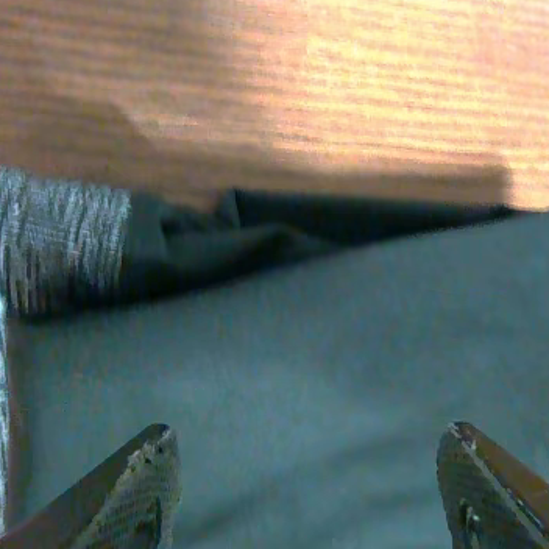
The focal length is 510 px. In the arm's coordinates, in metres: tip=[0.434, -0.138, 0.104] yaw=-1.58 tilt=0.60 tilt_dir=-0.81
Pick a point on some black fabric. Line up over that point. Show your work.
Black fabric: pixel (332, 323)
Going straight down, the gripper lands at: (185, 348)
Error right in the picture ≈ 0.060 m
Error up in the picture ≈ 0.006 m
Picture right, in the arm's axes = (cos(yaw), sin(yaw)) = (cos(-1.58), sin(-1.58)) = (-0.009, -1.000)
Picture up, in the arm's axes = (-sin(yaw), cos(yaw)) = (1.000, -0.009)
Move = error right * picture right + error up * picture up = 0.060 * (-0.009, -1.000) + 0.006 * (1.000, -0.009) = (0.005, -0.060) m
Target = tip + move = (0.434, -0.138) + (0.005, -0.060) = (0.439, -0.198) m
Length of the move = sqrt(0.005^2 + (-0.060)^2) = 0.060 m
Lined up before the move (within 0.02 m)? 0.060 >= 0.02, so no
